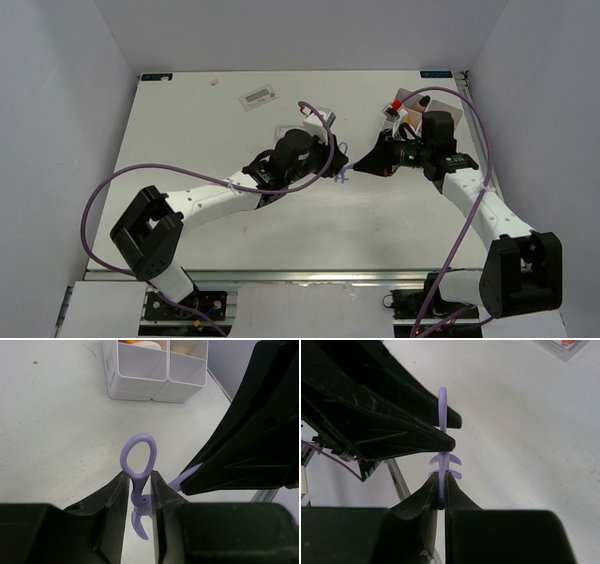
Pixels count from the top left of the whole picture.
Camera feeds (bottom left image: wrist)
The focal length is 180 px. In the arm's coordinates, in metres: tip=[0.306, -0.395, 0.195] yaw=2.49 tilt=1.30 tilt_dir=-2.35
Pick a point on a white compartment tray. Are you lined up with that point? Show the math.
White compartment tray: at (140, 382)
Where the gripper would land if it went straight down: (139, 474)
Gap right in the image ≈ 0.039 m
Gap up in the image ≈ 0.197 m
Image right, in the arm's axes = (cos(yaw), sin(yaw)) = (cos(2.49), sin(2.49)) = (-0.795, 0.606)
Image up, in the arm's axes = (-sin(yaw), cos(yaw)) = (-0.606, -0.795)
Move = gap right × image right + gap up × image up = 0.039 × (-0.795, 0.606) + 0.197 × (-0.606, -0.795) = (-0.150, -0.133) m
Goal = tip + move = (0.306, -0.395) + (-0.150, -0.133) = (0.156, -0.528) m
Length of the move = √((-0.150)² + (-0.133)²) = 0.200 m
Lined up (within 0.02 m)? 0.200 ≥ 0.02, so no
